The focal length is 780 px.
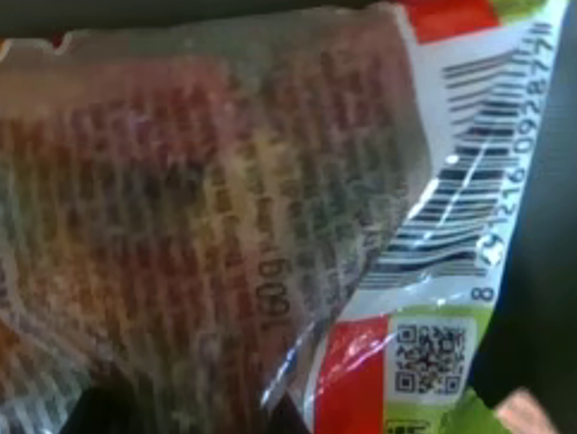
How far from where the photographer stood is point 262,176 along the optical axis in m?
0.090

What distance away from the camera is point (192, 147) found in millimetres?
89

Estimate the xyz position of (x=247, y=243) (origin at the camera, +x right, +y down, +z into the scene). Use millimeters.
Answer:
(-5, 3, 90)

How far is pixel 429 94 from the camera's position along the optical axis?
0.094 meters

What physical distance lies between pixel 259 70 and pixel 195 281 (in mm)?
26

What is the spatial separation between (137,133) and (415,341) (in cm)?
4.4

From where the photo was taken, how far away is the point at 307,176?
0.091m

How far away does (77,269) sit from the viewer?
88 mm

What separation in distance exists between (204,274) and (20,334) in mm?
23

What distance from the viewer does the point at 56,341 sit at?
0.289 feet

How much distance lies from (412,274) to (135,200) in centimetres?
3.5

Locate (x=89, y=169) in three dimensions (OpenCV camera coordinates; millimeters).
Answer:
(-23, -6, 88)

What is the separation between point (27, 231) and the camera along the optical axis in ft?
0.286

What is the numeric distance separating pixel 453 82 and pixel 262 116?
2.3cm

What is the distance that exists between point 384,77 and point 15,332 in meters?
0.052

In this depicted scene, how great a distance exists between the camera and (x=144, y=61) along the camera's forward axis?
0.298 feet

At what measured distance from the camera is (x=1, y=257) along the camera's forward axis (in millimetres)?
87

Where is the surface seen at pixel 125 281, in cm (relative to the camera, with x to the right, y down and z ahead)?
(-1.9, 0.7, 8.8)
